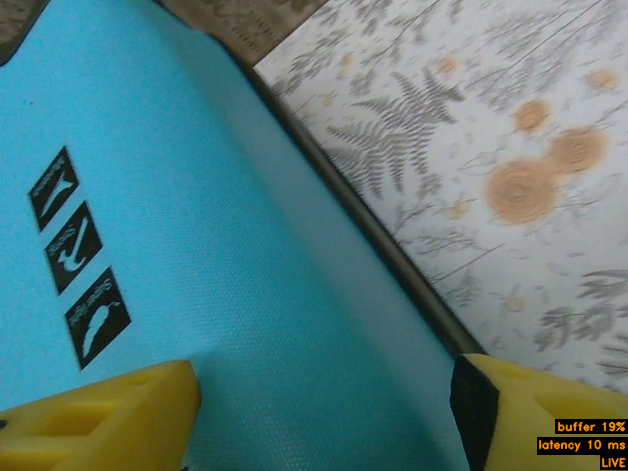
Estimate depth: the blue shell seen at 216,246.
11.0 cm
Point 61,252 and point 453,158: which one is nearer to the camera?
point 61,252
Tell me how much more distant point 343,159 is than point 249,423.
24.6 cm
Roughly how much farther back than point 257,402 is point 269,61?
31.6 cm
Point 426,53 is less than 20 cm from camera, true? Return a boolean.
false
